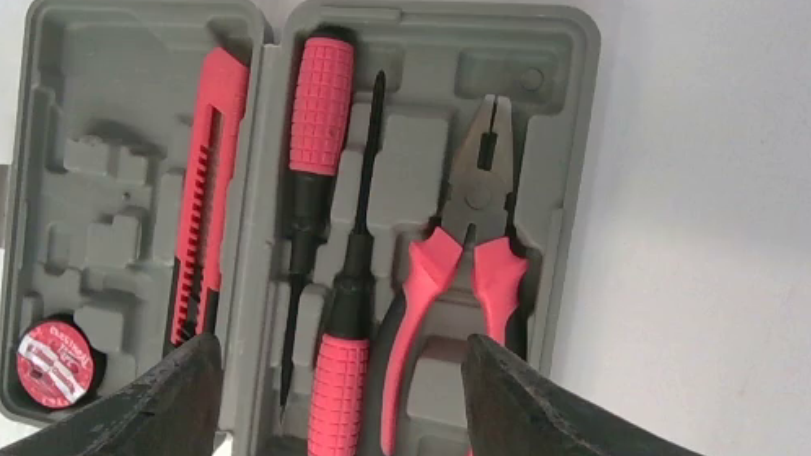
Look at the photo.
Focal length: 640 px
In the camera's view, which direction should the gripper travel to reach the pliers at column 482, row 184, left or right?
Right.
If the grey tool case at column 80, row 210 is the target, which direction of camera turn would worsen the aim, right or left?
Right.
A person stands in front of the camera, facing it. Which of their hands, right or left, is farther from the grey tool case at column 80, row 210?
Left.
